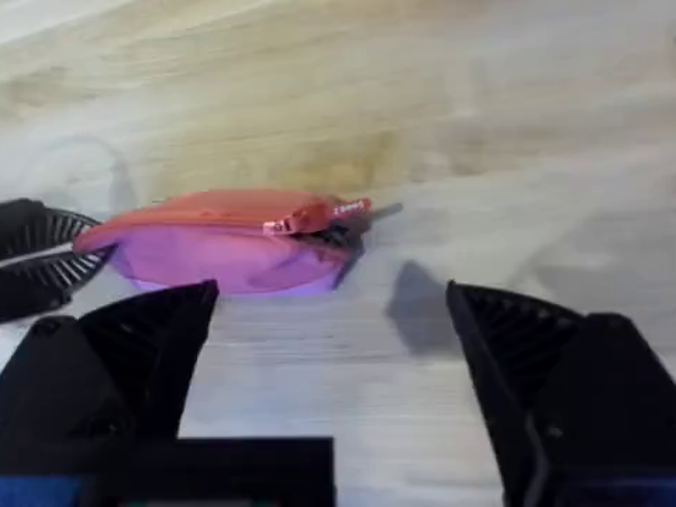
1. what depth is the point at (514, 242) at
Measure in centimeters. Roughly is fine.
37
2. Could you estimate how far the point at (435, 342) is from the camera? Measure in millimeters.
387
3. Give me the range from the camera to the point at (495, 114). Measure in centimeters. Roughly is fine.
38
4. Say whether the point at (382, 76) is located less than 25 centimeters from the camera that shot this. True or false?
False.
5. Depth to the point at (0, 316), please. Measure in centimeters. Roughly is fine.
37
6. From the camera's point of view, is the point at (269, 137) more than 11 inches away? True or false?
True.
